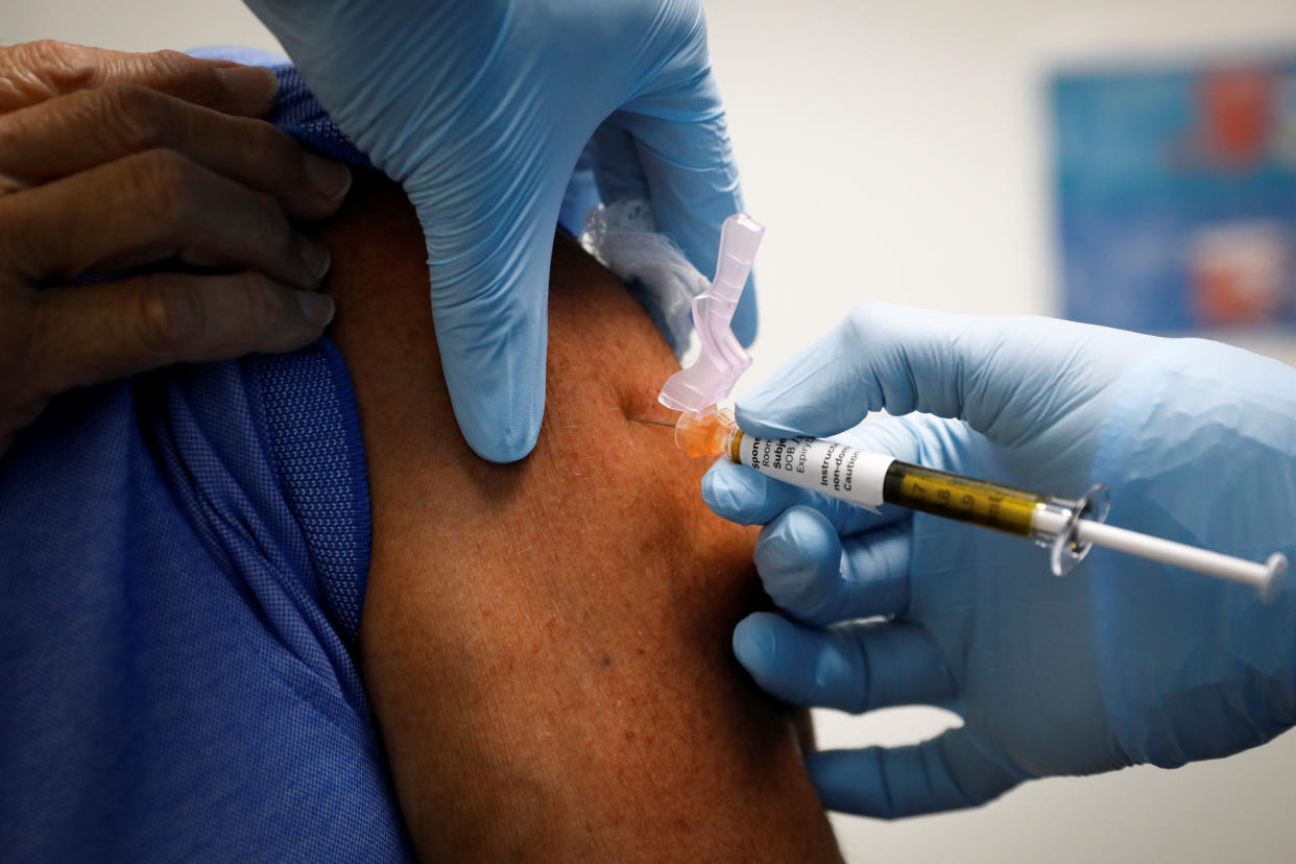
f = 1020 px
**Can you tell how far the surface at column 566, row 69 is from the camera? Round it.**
Estimated at 0.21 meters.

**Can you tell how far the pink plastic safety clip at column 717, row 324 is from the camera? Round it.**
Estimated at 0.22 meters.

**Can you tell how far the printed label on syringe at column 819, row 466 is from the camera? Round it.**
Estimated at 0.22 meters.

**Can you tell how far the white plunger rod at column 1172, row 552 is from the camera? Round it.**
Estimated at 0.17 meters.

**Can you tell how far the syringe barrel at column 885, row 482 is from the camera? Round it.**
Estimated at 0.21 meters.

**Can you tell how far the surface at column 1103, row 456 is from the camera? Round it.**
Estimated at 0.22 meters.

